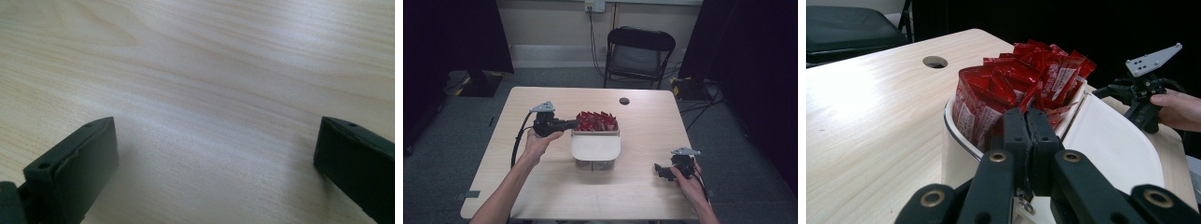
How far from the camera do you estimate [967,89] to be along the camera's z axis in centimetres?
11.7

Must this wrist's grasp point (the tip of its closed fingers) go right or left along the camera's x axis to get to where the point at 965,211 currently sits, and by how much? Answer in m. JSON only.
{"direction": "left", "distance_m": 0.019}

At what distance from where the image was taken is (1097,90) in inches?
18.00

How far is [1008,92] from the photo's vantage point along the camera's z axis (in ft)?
0.43

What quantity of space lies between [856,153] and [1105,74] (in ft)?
3.96

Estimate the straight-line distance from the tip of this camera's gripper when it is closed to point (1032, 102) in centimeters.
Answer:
2.4

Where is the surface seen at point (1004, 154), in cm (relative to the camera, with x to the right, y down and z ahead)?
(0.0, 1.5, 7.3)

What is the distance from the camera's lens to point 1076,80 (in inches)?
8.16

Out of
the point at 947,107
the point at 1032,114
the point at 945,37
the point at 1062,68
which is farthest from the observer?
the point at 945,37

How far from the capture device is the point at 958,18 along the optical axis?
58.20 inches

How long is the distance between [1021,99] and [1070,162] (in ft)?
0.21

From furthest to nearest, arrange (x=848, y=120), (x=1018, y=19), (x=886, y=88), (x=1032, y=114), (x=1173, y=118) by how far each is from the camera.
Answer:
(x=1018, y=19) → (x=1173, y=118) → (x=886, y=88) → (x=848, y=120) → (x=1032, y=114)

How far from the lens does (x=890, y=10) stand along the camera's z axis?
145.6cm

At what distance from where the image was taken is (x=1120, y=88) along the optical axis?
0.42 m

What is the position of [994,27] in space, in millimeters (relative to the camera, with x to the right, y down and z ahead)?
(-61, -576, 1376)

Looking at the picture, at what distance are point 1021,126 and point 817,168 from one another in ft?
0.78

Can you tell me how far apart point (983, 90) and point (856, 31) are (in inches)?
39.56

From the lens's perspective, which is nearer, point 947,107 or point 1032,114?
point 1032,114

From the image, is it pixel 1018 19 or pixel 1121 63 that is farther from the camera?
pixel 1018 19

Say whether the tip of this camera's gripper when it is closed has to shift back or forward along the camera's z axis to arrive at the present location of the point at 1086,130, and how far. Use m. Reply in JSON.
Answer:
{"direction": "forward", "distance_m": 0.064}

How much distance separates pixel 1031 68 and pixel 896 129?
0.21m

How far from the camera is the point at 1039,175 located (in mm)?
81

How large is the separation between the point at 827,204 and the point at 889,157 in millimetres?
67

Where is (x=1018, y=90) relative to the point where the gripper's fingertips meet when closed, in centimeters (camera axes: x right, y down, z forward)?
(0.1, -2.2, 2.2)

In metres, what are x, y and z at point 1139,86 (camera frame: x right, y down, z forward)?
(0.248, -0.047, 0.365)

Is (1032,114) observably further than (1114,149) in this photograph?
No

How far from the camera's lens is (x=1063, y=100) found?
0.660 feet
